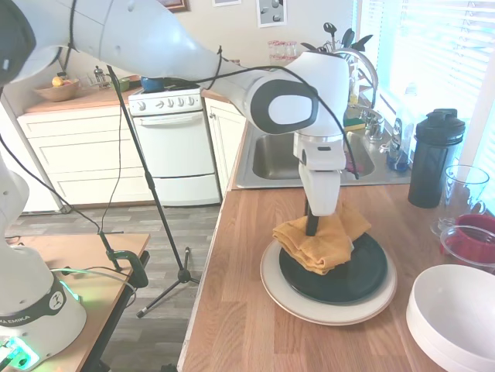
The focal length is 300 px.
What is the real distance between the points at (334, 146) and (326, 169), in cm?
5.2
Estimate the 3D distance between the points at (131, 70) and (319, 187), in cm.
32.8
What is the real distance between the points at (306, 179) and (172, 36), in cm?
33.3
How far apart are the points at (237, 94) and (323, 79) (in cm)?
16.0
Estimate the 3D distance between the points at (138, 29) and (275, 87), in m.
0.199
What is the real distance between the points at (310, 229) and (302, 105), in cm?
27.2
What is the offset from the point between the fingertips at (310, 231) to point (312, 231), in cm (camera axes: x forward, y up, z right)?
-1.3, 0.2, 0.2
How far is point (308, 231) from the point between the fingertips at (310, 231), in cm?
1.4
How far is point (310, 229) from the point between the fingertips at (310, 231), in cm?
1.9
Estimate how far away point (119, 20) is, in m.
0.356
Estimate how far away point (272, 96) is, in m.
0.446
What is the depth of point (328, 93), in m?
0.475
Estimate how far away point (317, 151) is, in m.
0.497
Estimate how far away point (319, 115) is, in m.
0.490
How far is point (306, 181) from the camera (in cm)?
57.4
